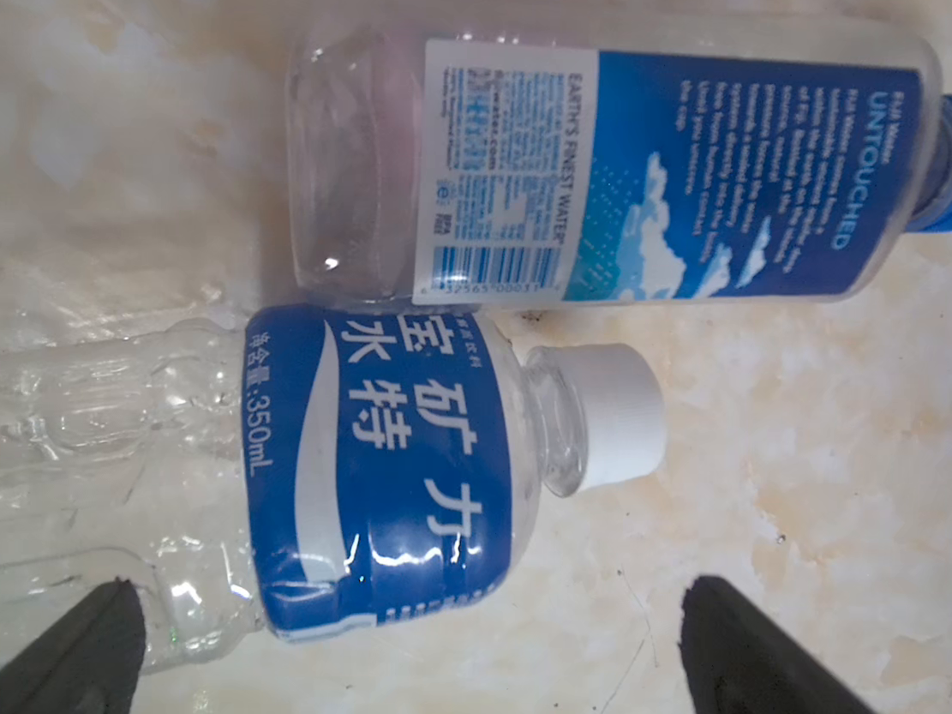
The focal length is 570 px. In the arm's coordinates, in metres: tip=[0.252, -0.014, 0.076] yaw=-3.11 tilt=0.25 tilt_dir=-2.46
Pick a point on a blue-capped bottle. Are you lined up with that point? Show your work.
Blue-capped bottle: at (643, 172)
Where the gripper would land: (398, 598)
Error right in the image ≈ 0.043 m
Error up in the image ≈ 0.066 m
Image right, in the arm's axes = (cos(yaw), sin(yaw)) = (cos(-3.11), sin(-3.11)) = (-1.000, -0.032)
Image up, in the arm's axes = (-sin(yaw), cos(yaw)) = (0.032, -1.000)
Move = error right * image right + error up * image up = 0.043 * (-1.000, -0.032) + 0.066 * (0.032, -1.000) = (-0.041, -0.067) m
New position = tip + move = (0.252, -0.014) + (-0.041, -0.067) = (0.211, -0.081) m
Distance to move = sqrt((-0.041)^2 + (-0.067)^2) = 0.079 m
Lined up (within 0.02 m)? 0.079 >= 0.02, so no
